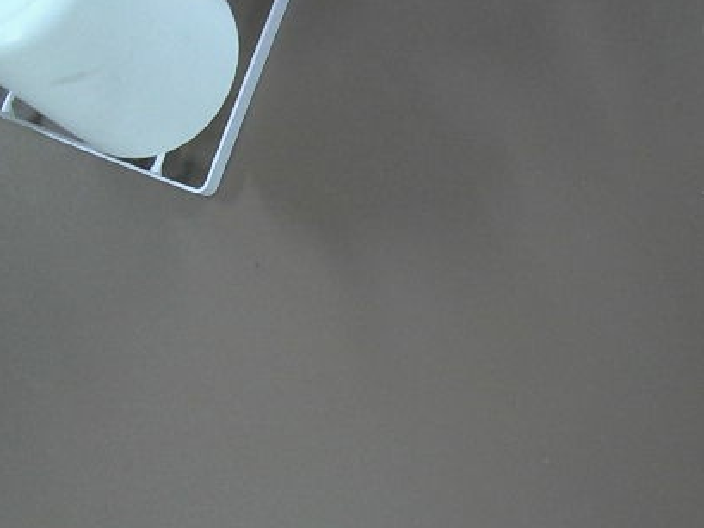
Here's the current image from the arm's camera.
the point at (38, 475) depth (cm): 39.4
real distance the point at (102, 408) to the point at (259, 485) (cm): 8.4
measured depth of the point at (470, 54) (cm): 36.9
the point at (570, 308) camera distance (cm): 35.9
the point at (102, 408) distance to camera (cm): 39.0
